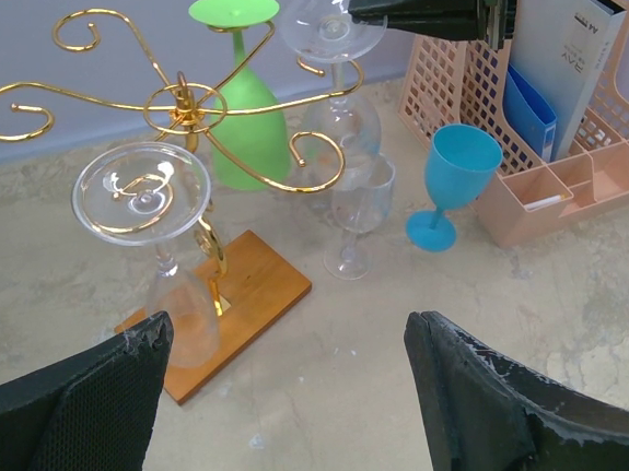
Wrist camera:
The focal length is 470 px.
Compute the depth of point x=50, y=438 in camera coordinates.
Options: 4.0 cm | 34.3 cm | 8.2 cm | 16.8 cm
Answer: 8.2 cm
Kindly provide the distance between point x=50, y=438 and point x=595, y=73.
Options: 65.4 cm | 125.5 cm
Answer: 65.4 cm
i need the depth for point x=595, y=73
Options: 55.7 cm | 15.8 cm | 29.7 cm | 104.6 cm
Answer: 55.7 cm
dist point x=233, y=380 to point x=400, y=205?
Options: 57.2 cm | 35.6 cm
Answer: 35.6 cm
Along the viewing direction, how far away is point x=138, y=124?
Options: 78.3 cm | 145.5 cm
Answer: 78.3 cm
